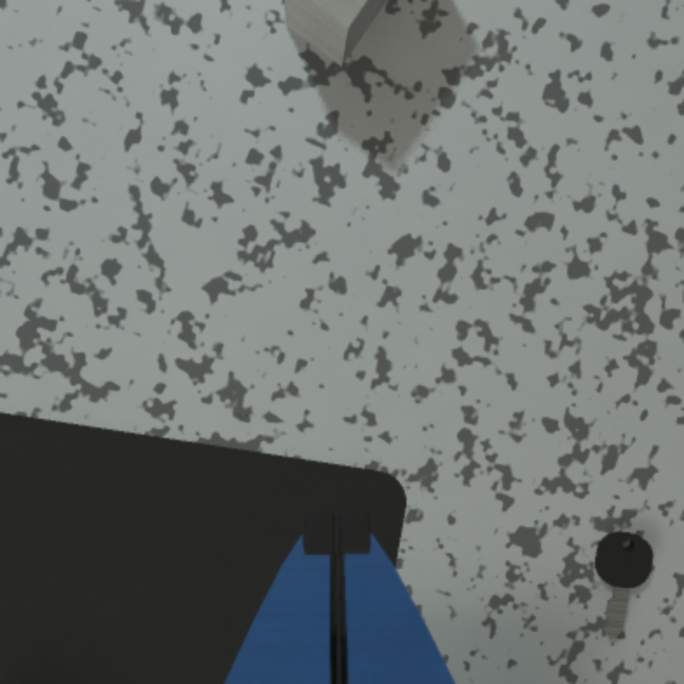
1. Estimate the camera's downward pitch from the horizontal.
84 deg
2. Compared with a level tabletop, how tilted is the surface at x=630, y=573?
0 deg
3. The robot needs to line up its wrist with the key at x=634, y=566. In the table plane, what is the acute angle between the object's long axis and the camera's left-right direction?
82 deg
